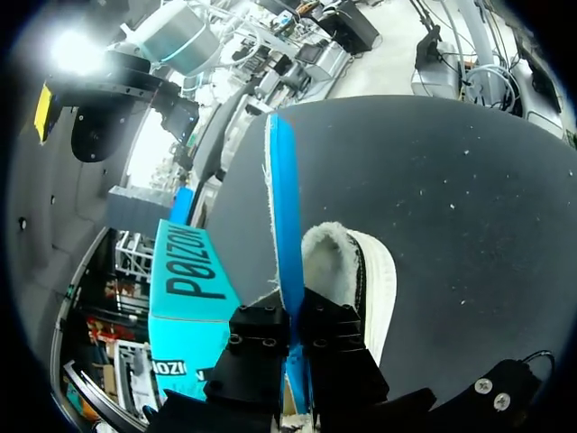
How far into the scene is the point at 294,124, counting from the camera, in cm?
31.5 cm.

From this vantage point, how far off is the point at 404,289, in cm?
12.5 cm.

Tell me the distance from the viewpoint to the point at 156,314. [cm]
17.5 cm.

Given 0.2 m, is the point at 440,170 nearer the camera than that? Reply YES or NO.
YES.

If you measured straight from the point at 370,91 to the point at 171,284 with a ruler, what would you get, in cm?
160.2 cm.

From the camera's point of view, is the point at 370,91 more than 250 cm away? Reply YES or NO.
NO.

